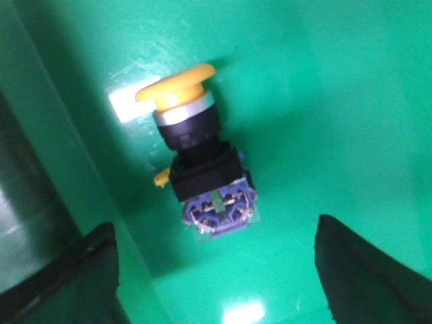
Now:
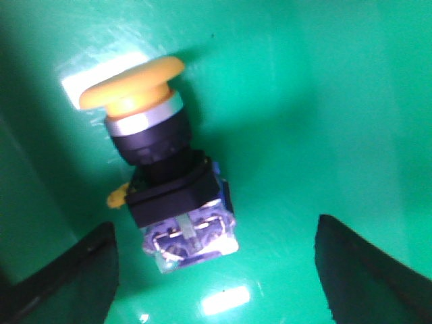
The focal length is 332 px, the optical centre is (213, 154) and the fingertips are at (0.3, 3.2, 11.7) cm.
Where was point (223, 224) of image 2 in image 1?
[247, 199]
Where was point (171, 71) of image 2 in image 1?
[205, 73]
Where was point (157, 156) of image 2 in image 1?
[195, 140]
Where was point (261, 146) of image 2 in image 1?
[277, 140]
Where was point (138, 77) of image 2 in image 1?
[180, 78]
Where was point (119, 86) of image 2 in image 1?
[166, 84]
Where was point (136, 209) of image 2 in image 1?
[178, 185]
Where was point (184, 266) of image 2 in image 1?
[215, 236]
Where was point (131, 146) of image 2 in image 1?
[175, 133]
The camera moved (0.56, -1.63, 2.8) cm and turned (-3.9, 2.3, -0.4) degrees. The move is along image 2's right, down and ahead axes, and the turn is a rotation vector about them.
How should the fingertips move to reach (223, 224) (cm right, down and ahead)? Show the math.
Same point in image 1: (247, 199)
Lens distortion: small
Corrected for the turn = (247, 199) rotated by (3.9, -2.3, 0.4) degrees = (233, 176)
Disparity in y = 176 − 224 = -48 px
Pixels from centre = 176 − 154 = 22 px
Depth = (focal length × move down − pixels from centre × move ahead) ÷ disparity = (332 × (-1.63) − 22 × 2.8) ÷ (-48) = (-541.16 − 61.6) ÷ (-48) = -602.76 ÷ (-48) = 12.6 cm
Right of the camera = (x − centre x) × depth ÷ focal length = (223 − 213) × 12.6 ÷ 332 = 0.4 cm
Down from the camera = (y − centre y) × depth ÷ focal length = (224 − 154) × 12.6 ÷ 332 = 2.7 cm
From the fingertips = (right, down, depth) − fingertips = (0.4, 2.7, 12.6) − (0.3, 3.2, 11.7) = (0.1, -0.5, 0.9) cm
Is that point where the fingertips would close? maybe
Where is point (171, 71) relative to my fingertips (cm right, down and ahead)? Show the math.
Same point in image 1: (205, 73)
Lens distortion: small
Corrected for the turn = (205, 73) rotated by (3.9, -2.3, 0.4) degrees = (192, 48)
Disparity in y = 48 − 71 = -23 px
Pixels from centre = 48 − 154 = -106 px
Depth = (focal length × move down − pixels from centre × move ahead) ÷ disparity = (332 × (-1.63) − (-106) × 2.8) ÷ (-23) = (-541.16 − (-296.8)) ÷ (-23) = -244.36 ÷ (-23) = 10.6 cm
Right of the camera = (x − centre x) × depth ÷ focal length = (171 − 213) × 10.6 ÷ 332 = -1.3 cm
Down from the camera = (y − centre y) × depth ÷ focal length = (71 − 154) × 10.6 ÷ 332 = -2.6 cm
From the fingertips = (right, down, depth) − fingertips = (-1.3, -2.6, 10.6) − (0.3, 3.2, 11.7) = (-1.6, -5.8, -1.1) cm
Is that point where the fingertips would close? no
